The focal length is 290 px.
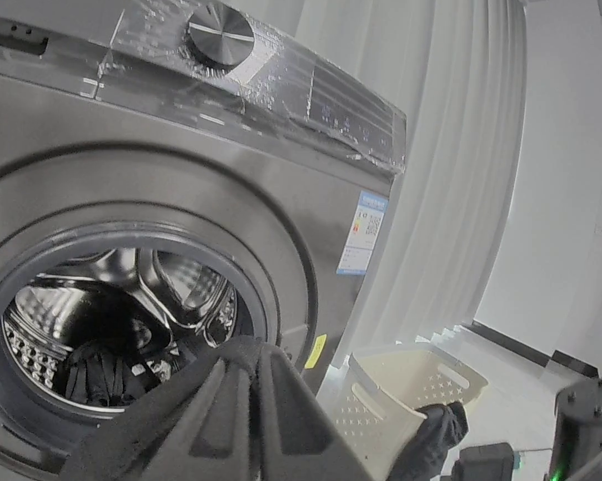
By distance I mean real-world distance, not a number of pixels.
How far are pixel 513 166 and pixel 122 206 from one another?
8.466 feet

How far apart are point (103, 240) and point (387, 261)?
1.111m

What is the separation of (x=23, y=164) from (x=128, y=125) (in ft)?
0.294

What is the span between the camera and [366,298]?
1.174m

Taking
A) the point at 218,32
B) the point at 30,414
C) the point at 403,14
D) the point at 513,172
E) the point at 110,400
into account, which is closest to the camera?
the point at 218,32

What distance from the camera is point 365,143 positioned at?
0.331m

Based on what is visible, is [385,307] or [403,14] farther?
[385,307]

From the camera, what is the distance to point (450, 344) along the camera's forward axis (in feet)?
6.294

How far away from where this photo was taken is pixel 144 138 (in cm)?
19.3

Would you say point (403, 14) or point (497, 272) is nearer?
point (403, 14)

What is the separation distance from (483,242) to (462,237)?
1.475ft

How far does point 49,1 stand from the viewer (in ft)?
0.353

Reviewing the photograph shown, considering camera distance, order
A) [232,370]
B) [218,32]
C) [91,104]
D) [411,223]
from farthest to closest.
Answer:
1. [411,223]
2. [218,32]
3. [91,104]
4. [232,370]

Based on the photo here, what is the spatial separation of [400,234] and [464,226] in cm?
66.7

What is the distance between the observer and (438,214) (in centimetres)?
133.9

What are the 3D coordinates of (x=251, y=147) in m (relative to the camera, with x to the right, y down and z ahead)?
(-0.044, -0.085, 0.251)

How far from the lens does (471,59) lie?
4.029ft

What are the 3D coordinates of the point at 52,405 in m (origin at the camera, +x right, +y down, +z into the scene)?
(-0.301, 0.230, 0.264)

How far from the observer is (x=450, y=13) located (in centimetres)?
103.8

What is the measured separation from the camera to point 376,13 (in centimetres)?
79.4

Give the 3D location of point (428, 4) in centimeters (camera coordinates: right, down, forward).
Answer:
(58.5, -94.9, 93.2)

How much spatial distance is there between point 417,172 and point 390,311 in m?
0.628

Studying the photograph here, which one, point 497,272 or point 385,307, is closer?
point 385,307
